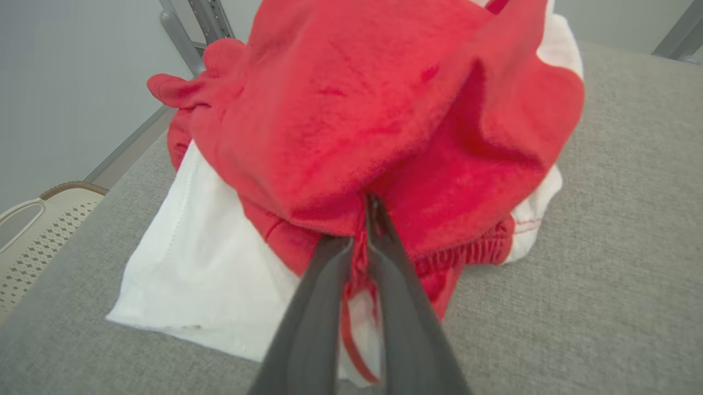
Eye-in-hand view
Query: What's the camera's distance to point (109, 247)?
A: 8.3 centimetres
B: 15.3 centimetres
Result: B: 15.3 centimetres
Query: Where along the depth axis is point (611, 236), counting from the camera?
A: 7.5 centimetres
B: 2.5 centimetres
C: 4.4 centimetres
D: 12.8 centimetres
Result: D: 12.8 centimetres
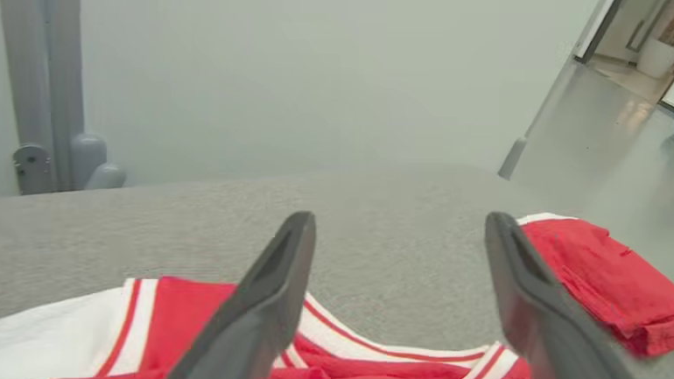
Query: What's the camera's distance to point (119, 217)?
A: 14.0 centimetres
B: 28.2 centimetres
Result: B: 28.2 centimetres
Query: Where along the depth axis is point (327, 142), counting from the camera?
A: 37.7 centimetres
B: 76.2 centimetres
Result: B: 76.2 centimetres
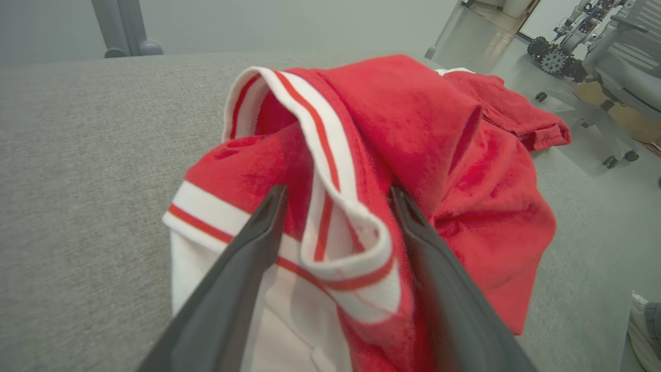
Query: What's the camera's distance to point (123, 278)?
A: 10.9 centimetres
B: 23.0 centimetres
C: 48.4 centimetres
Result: A: 10.9 centimetres
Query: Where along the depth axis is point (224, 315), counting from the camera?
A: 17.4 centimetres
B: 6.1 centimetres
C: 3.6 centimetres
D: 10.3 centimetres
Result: B: 6.1 centimetres
